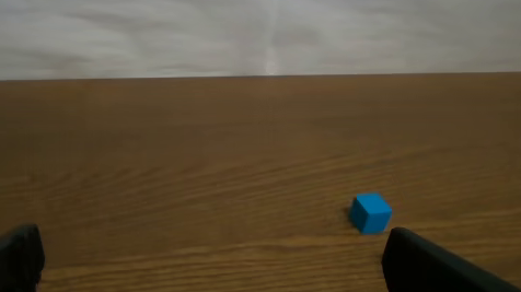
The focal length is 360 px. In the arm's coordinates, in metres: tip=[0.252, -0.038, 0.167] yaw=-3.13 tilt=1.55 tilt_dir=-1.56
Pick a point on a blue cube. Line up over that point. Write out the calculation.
Blue cube: pixel (371, 210)
Going straight down, the gripper lands: below the picture
Offset right in the picture ≈ 0.152 m
Offset up in the picture ≈ 0.195 m
Picture right, in the arm's axes = (cos(yaw), sin(yaw)) = (cos(-3.13), sin(-3.13)) = (-1.000, -0.012)
Picture up, in the arm's axes = (-sin(yaw), cos(yaw)) = (0.012, -1.000)
Move = offset right · picture right + offset up · picture up = 0.152 · (-1.000, -0.012) + 0.195 · (0.012, -1.000) = (-0.150, -0.197) m
Target = tip + move = (0.252, -0.038) + (-0.150, -0.197) = (0.102, -0.235) m
Distance to move = √((-0.150)² + (-0.197)²) = 0.248 m
Lined up to begin with (within 0.02 m)? 0.248 ≥ 0.02, so no
